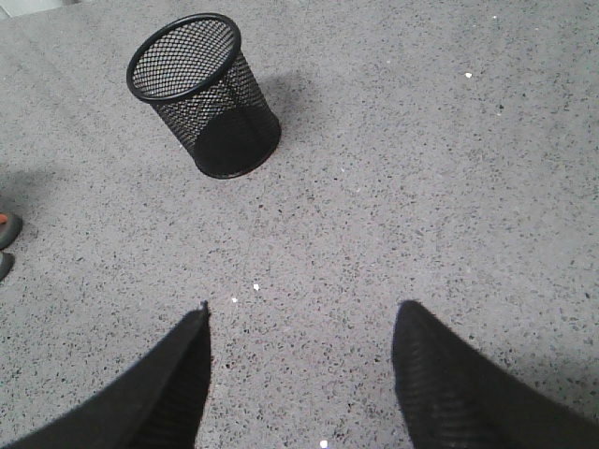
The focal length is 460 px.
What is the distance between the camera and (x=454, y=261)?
290 mm

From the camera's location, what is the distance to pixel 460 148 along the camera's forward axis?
0.334m

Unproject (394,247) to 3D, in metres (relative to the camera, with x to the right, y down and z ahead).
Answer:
(0.061, 0.022, 0.307)

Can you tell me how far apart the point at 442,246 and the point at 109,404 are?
255mm

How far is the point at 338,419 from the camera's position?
26.1 cm

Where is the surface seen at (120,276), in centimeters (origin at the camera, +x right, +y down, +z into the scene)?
(-14.4, 4.8, 36.2)

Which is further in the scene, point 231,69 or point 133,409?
point 231,69

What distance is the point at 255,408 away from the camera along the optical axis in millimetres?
277

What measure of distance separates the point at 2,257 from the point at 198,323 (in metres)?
0.385

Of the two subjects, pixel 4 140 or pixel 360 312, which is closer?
pixel 360 312

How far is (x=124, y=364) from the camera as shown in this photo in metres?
0.319

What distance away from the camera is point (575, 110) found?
322mm

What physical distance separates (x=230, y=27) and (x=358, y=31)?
0.157 meters

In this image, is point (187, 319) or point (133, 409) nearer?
point (133, 409)

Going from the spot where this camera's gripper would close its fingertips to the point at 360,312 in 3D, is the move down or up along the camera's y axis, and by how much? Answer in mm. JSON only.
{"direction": "down", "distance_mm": 30}

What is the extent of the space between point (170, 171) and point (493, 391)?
0.375 metres

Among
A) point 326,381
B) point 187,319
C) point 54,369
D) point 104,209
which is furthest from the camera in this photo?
point 104,209

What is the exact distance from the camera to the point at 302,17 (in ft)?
1.568

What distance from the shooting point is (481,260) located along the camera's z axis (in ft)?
0.935

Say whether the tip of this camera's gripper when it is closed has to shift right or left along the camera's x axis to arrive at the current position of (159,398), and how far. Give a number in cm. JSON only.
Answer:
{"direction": "left", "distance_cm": 2.4}

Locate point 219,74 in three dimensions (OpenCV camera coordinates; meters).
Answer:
(-0.056, -0.093, 0.306)

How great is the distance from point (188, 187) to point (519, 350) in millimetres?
276

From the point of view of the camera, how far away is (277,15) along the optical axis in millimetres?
492

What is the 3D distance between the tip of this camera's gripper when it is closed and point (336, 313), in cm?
18.1

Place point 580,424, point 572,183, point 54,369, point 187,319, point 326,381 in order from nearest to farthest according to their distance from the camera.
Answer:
point 580,424 < point 187,319 < point 326,381 < point 572,183 < point 54,369

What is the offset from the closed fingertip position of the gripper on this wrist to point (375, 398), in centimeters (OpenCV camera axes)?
(4.0, 7.2, 14.4)

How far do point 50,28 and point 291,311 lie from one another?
56.9 cm
